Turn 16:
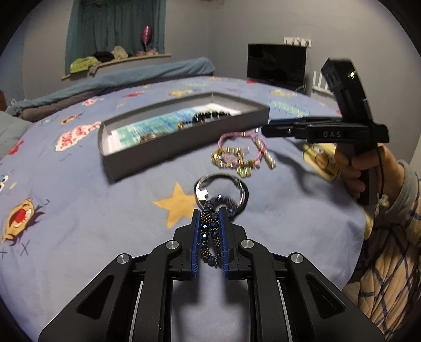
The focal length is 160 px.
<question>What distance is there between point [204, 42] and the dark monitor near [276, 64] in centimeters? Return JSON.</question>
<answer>{"result_cm": 148.3}</answer>
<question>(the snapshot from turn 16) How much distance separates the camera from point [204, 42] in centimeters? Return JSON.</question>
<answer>{"result_cm": 201.6}</answer>
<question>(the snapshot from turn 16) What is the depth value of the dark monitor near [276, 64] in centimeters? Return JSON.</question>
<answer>{"result_cm": 127.0}</answer>
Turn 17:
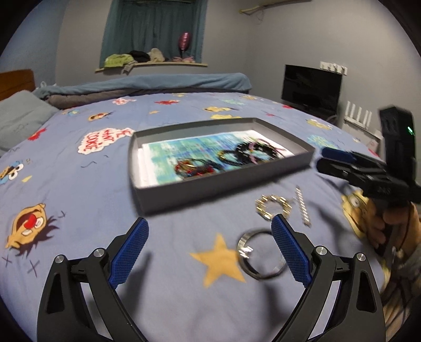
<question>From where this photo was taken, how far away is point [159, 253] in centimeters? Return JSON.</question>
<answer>{"result_cm": 12.6}</answer>
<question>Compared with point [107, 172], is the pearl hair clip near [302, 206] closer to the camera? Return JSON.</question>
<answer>{"result": true}</answer>
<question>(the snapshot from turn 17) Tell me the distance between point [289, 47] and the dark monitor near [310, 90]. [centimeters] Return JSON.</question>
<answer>{"result_cm": 76.1}</answer>
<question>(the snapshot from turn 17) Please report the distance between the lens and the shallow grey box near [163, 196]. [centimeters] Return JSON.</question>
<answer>{"result_cm": 15.7}</answer>
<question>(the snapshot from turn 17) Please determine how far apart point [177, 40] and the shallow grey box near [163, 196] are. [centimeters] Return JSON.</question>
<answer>{"result_cm": 306.4}</answer>
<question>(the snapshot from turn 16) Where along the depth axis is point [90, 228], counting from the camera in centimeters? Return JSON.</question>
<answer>{"result_cm": 11.4}</answer>
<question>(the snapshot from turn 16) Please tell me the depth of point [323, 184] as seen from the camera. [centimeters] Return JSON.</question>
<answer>{"result_cm": 17.7}</answer>
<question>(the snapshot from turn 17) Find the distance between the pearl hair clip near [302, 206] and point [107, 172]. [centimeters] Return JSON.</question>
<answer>{"result_cm": 28.4}</answer>
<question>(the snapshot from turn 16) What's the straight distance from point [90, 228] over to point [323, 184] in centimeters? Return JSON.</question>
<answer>{"result_cm": 27.2}</answer>
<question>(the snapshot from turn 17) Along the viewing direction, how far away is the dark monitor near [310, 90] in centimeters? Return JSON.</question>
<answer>{"result_cm": 123.3}</answer>
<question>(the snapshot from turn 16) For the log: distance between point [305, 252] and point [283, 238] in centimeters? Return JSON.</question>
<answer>{"result_cm": 2.5}</answer>
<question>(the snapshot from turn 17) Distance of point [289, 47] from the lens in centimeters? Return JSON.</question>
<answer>{"result_cm": 138.2}</answer>
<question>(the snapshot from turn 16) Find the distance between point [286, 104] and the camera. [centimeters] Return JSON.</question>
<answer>{"result_cm": 45.8}</answer>
